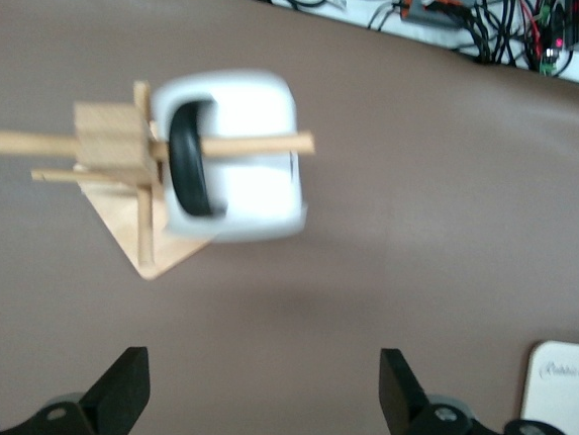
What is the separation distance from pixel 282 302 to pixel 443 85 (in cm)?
39.4

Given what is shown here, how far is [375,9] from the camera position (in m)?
0.562

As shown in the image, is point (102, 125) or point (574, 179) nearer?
point (102, 125)

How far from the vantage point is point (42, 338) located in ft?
1.499

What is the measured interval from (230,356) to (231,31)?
42.2cm

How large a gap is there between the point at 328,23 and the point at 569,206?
0.480 meters

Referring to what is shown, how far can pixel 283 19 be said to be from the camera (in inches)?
20.68

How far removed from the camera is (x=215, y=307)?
1.650ft

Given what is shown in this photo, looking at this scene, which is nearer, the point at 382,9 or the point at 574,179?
the point at 382,9

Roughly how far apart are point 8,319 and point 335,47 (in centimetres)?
53.4

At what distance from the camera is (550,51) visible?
1.978 ft

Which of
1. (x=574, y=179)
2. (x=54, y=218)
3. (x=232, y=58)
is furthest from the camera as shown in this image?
(x=574, y=179)

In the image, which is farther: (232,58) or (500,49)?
(500,49)

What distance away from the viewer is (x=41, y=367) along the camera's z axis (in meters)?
0.456

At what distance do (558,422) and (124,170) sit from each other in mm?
759

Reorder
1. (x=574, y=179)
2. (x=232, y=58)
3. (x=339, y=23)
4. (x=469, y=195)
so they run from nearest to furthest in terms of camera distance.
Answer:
(x=232, y=58), (x=339, y=23), (x=469, y=195), (x=574, y=179)

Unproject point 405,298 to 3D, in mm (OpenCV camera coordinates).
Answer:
(168, 118, 564)

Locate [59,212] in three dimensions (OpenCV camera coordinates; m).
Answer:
(-0.274, -0.005, 0.462)

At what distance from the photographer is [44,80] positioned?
1.508ft

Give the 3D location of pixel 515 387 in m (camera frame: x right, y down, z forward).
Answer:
(0.355, 0.268, 0.607)

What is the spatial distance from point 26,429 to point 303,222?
440 mm

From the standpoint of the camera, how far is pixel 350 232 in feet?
1.788

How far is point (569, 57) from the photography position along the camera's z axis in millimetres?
633
